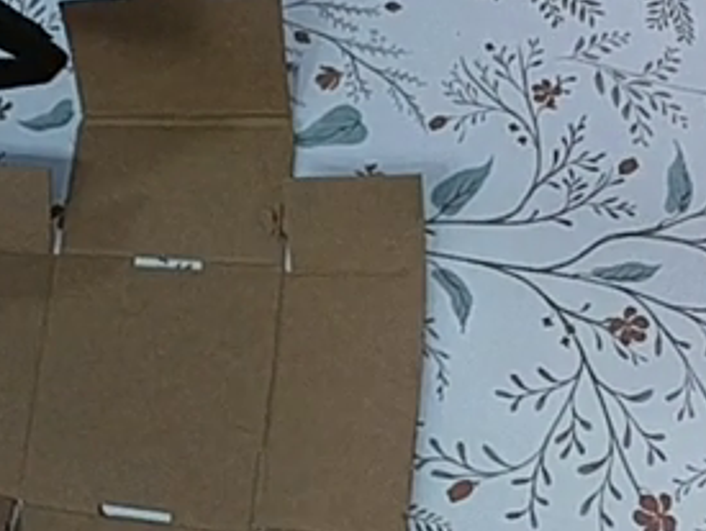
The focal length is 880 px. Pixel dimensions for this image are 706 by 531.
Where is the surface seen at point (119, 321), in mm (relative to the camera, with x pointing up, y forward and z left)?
(-24, 356, 97)

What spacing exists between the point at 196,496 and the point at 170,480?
0.012 meters

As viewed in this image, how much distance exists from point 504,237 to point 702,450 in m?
0.120

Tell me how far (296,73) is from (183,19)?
60 mm

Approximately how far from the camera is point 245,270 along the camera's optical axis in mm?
359

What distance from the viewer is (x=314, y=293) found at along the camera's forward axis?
353mm

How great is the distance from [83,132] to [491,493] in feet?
0.773

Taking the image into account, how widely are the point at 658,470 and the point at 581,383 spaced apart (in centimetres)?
4.8

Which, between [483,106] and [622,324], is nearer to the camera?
[622,324]

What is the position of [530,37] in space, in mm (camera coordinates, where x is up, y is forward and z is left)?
(101, 383, -82)

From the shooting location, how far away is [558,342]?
347 mm

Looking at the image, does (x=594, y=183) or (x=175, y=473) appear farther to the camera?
(x=594, y=183)

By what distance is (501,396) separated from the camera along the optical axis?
1.123 feet

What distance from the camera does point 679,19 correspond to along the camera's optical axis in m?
0.383

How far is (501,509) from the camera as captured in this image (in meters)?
0.331

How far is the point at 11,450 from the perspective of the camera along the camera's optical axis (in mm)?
342

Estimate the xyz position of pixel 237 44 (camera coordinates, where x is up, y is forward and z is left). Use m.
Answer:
(0.091, 0.352, 0.046)

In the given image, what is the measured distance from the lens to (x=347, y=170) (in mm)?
372

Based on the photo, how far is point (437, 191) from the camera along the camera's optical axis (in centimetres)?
36.7

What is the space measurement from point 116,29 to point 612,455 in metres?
0.268
